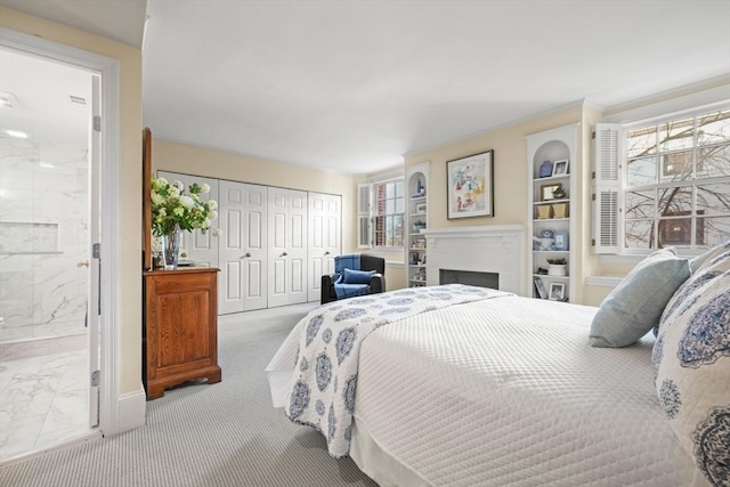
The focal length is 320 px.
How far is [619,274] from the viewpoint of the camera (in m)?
3.27

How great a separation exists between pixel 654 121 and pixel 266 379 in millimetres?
4321

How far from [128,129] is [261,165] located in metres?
3.47

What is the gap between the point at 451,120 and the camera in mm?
3715

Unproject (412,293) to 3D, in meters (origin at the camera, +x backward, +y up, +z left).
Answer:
(-2.22, -0.35, -0.33)

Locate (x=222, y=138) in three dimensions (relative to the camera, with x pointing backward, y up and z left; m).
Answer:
(-4.39, 1.45, 1.96)

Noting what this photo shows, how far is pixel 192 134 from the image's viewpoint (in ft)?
13.8

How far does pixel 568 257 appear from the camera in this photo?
342 cm

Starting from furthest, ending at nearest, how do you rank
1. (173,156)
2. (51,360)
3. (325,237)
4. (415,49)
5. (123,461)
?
1. (325,237)
2. (173,156)
3. (51,360)
4. (415,49)
5. (123,461)

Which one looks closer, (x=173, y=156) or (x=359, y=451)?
(x=359, y=451)

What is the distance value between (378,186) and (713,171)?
4.44m

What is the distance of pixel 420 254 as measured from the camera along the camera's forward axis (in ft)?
16.8

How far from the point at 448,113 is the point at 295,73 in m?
1.73

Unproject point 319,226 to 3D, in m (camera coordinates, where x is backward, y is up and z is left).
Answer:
(-6.04, 0.33, 0.86)

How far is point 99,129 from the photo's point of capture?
1.79m

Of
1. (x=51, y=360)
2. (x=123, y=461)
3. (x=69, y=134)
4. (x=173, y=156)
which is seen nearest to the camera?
(x=123, y=461)

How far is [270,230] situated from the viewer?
5.39m

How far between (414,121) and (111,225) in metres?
3.10

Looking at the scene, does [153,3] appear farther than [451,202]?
No

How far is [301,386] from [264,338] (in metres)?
2.18

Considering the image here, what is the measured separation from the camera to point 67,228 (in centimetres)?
387

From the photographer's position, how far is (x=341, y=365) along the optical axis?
4.79 feet

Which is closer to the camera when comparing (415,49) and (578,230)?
(415,49)
